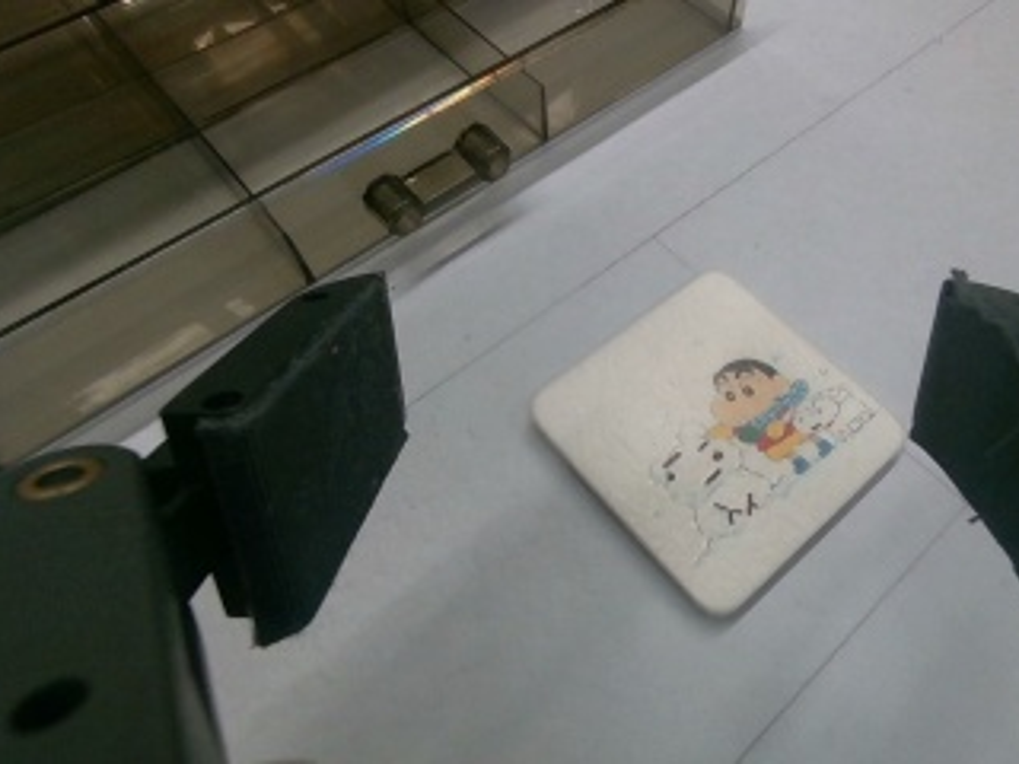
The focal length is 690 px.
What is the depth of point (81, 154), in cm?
18.2
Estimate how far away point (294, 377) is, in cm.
7.3
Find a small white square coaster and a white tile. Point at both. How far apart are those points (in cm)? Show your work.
Small white square coaster: at (711, 424), depth ≈ 14.2 cm
White tile: at (972, 676), depth ≈ 12.2 cm
Gap in the image plane ≈ 6.2 cm
Depth gap = 14.2 - 12.2 = 2.0 cm
Total distance = √(gap in the image plane² + depth gap²) = √(6.2² + 2.0²) = 6.5 cm
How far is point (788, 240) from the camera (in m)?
0.171
